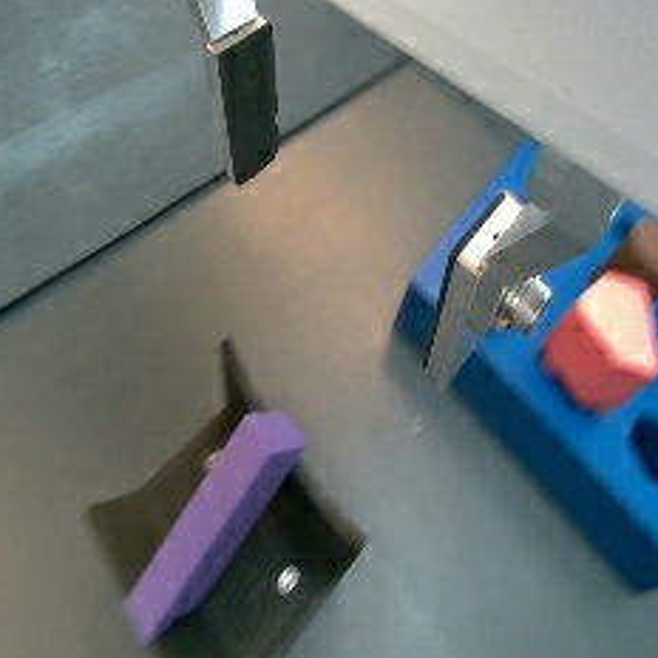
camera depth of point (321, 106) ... 47.2 cm
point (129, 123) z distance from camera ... 36.4 cm
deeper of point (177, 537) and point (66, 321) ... point (66, 321)
